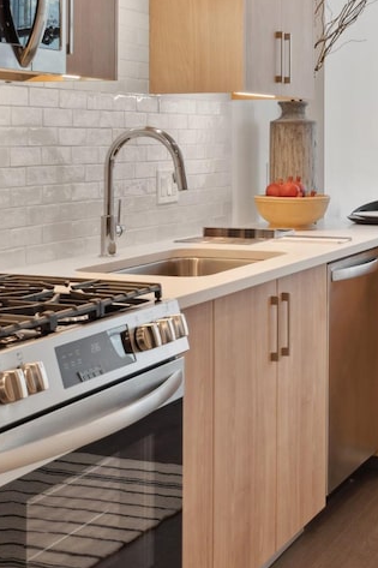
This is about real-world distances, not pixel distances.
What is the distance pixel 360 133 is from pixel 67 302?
382cm

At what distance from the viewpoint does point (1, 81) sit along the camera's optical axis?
259cm

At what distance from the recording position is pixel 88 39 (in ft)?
8.18

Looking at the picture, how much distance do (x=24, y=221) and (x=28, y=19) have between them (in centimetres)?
80

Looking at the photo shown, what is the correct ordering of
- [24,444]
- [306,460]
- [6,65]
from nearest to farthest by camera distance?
[24,444]
[6,65]
[306,460]

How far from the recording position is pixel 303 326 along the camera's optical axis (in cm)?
315

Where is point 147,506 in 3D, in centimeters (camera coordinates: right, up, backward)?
(-8, -44, -218)

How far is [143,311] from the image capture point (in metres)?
2.15

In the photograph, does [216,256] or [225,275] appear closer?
[225,275]

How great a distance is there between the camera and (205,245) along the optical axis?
3414mm

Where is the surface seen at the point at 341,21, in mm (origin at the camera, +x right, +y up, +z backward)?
(741, 1276, -5083)

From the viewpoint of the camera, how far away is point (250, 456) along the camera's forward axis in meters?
2.80

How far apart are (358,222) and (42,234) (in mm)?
1685

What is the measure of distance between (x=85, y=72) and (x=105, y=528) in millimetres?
1053

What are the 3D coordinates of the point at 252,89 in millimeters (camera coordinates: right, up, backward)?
(206, 630, -3425)

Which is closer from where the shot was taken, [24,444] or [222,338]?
[24,444]

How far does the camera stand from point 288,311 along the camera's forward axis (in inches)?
119

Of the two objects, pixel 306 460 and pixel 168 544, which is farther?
pixel 306 460

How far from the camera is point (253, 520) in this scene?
112 inches

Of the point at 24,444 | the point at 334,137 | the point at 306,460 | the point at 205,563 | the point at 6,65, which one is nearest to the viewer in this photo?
the point at 24,444

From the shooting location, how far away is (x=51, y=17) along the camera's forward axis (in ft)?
7.45

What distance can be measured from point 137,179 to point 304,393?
34.4 inches

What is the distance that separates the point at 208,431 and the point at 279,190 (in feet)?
5.34
